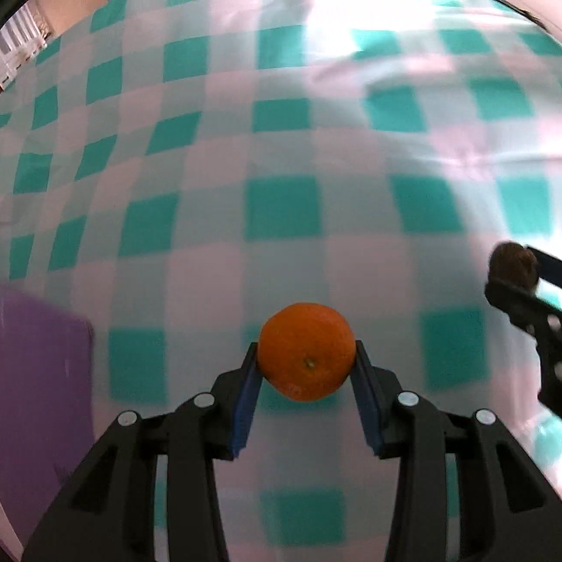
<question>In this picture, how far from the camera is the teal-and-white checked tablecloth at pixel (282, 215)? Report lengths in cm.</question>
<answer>24.7cm.</answer>
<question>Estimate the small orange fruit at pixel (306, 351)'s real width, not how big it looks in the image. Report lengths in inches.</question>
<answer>1.5in.</answer>
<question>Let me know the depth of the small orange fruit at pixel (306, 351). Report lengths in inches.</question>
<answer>3.8in.</answer>
